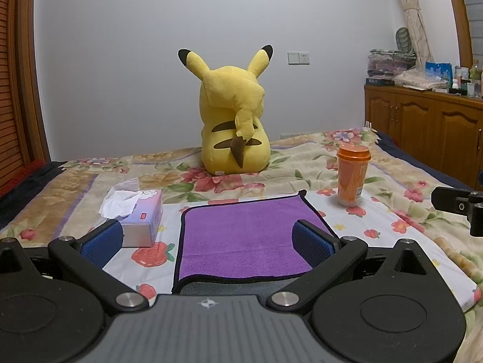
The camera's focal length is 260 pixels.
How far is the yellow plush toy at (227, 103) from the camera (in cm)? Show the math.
True size ≈ 35.0 cm
Endpoints: (226, 66), (231, 173)
Size in pixels = √((231 − 226)² + (173 − 66)²) = 107 px
Distance from the camera = focal length × true size ÷ size in pixels = 260 × 35.0 ÷ 107 = 85.0 cm
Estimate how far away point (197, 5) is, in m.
1.600
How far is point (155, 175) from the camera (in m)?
0.934
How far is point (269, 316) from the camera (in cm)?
5.4
